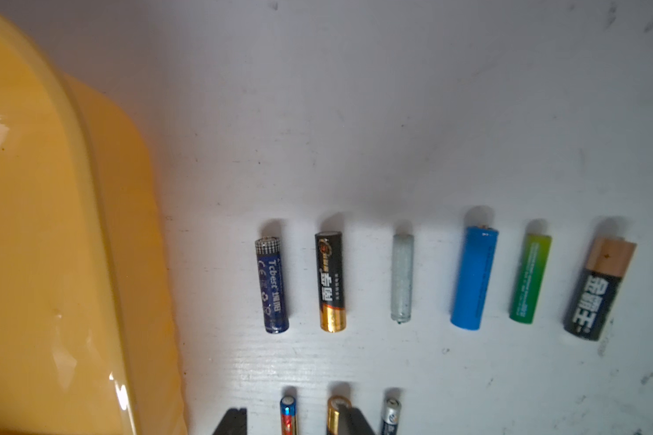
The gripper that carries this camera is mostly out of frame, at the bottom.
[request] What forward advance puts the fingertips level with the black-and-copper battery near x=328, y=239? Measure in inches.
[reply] ~3 in
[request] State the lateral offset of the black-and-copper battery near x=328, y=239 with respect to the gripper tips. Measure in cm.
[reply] 2 cm right
